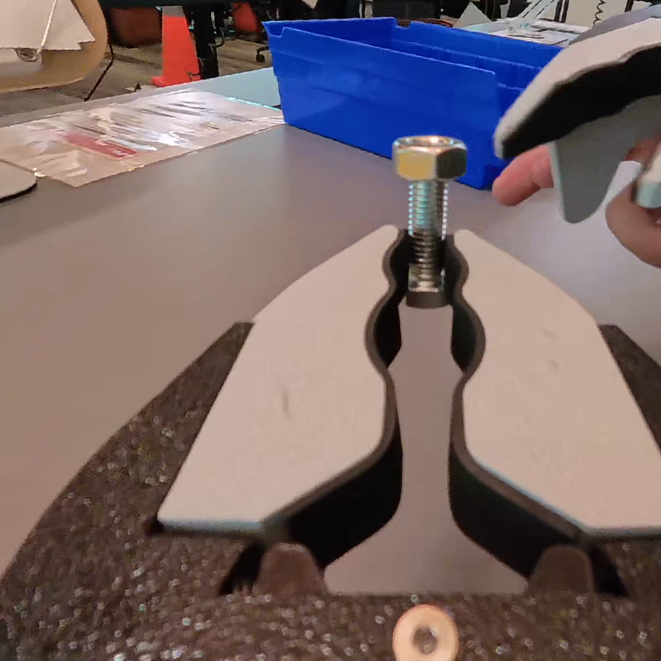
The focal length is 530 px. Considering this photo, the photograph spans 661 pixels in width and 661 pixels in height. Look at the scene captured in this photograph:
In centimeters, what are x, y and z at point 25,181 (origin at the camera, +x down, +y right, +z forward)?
(-11.7, -22.3, 44.3)

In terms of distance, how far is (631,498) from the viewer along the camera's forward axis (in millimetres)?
62

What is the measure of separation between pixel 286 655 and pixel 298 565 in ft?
0.034

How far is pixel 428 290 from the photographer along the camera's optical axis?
0.410 ft

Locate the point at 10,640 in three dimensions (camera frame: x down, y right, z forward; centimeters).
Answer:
(3.0, -3.0, 6.3)

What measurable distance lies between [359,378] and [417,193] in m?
0.055

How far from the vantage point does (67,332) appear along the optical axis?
0.296 metres

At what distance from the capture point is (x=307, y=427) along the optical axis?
0.256 ft

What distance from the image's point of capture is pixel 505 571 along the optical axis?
182 mm

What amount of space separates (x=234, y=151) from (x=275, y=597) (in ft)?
1.674

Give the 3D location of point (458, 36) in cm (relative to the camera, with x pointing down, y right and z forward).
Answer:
(-36.1, 15.8, 59.3)

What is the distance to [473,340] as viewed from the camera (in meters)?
0.093

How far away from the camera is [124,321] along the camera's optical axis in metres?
0.303

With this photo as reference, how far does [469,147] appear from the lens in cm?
42.8

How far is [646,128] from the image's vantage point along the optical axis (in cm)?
16.0
